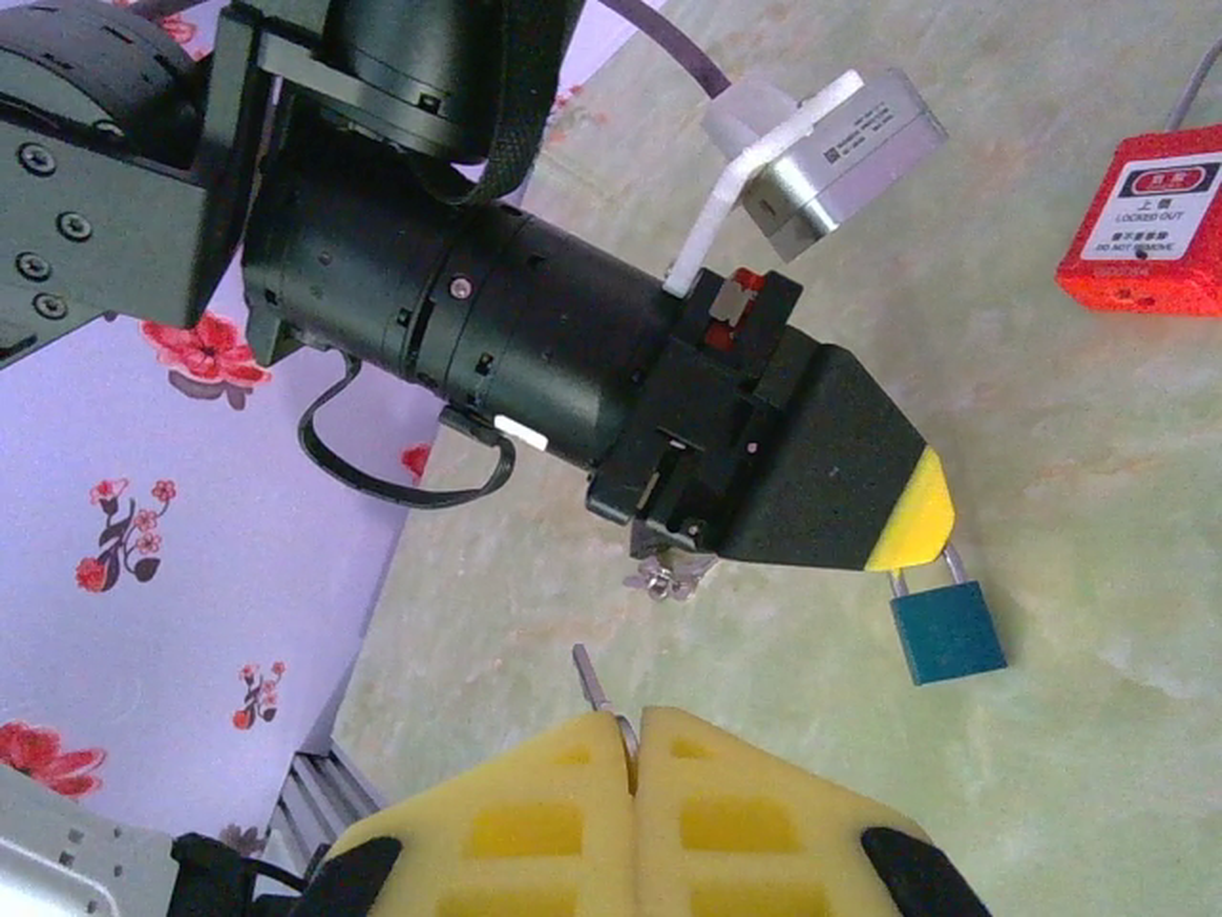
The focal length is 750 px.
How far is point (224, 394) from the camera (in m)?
0.734
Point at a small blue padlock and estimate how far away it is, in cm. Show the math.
Pixel: (948, 635)
Edge pixels: (900, 631), (983, 604)
Size in the image = sqrt((983 - 900)**2 + (631 - 604)**2) = 87 px
Real size ~ 2.4 cm
Distance from the camera = focal length * real size / size in the image = 750 * 2.4 / 87 = 20.7 cm
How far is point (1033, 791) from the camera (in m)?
0.187
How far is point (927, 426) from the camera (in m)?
0.256
